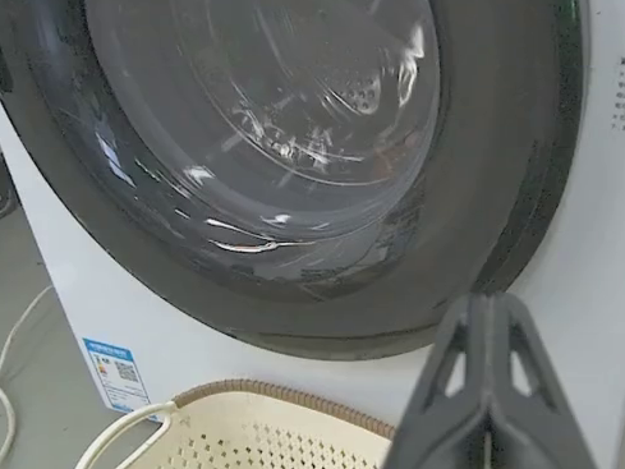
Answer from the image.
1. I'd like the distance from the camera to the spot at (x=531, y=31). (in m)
The depth is 0.341 m.
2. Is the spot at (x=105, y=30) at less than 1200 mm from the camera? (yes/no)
yes
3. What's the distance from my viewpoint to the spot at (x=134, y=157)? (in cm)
About 59.6 cm from the camera.
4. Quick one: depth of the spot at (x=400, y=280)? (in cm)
47.2 cm, roughly.
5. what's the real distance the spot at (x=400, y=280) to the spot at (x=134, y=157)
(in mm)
It's about 266 mm.
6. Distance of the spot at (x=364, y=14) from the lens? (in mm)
460 mm.
